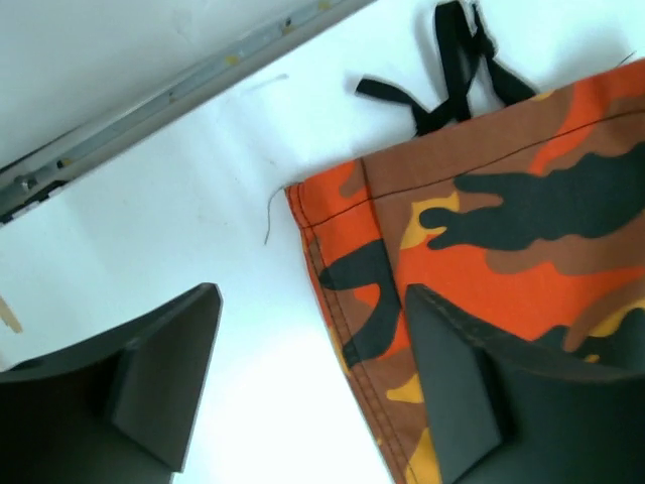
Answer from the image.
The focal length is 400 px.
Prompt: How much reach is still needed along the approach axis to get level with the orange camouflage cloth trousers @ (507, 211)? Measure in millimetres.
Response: 62 mm

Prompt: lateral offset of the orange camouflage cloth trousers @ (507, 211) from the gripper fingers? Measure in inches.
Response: right 4.0 in

